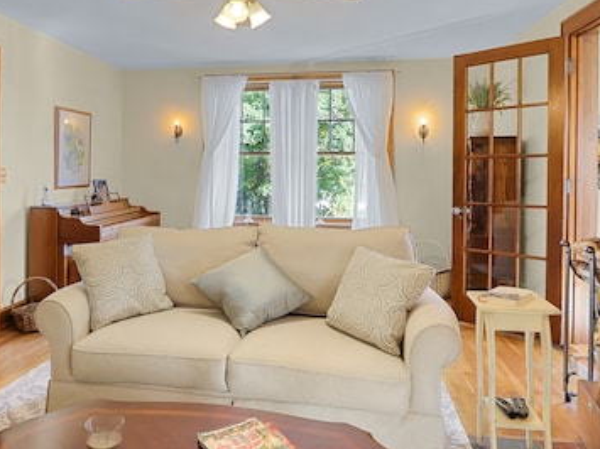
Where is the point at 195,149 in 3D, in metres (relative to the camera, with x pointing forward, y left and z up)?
(6.01, 1.17, 0.83)

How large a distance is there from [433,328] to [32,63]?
3832mm

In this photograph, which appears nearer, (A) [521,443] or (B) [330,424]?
(B) [330,424]

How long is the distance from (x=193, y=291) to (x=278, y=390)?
0.87 meters

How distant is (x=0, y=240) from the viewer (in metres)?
4.00

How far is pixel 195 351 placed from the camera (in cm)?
237

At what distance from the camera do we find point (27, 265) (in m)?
4.37

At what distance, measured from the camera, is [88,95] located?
527 centimetres

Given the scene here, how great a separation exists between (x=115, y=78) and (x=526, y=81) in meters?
4.05

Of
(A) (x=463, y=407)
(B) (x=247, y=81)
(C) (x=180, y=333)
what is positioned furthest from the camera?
(B) (x=247, y=81)

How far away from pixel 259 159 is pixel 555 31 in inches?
119

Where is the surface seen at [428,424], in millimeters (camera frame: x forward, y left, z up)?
(2257, -484, -771)

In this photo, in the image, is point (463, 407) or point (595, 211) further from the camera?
point (595, 211)

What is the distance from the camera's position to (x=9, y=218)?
13.5 ft

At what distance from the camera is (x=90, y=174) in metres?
5.37

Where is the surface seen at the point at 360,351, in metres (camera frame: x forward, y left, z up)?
(2.37, -0.24, -0.53)

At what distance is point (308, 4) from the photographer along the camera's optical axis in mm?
3840

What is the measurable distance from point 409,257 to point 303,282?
0.56 m

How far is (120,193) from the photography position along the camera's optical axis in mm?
6072

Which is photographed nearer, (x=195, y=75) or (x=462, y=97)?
(x=462, y=97)

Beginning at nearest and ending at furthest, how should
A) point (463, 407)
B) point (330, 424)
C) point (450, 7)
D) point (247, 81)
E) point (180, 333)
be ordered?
point (330, 424) → point (180, 333) → point (463, 407) → point (450, 7) → point (247, 81)

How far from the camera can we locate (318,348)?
2.39 m

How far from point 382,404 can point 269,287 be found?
0.78 m
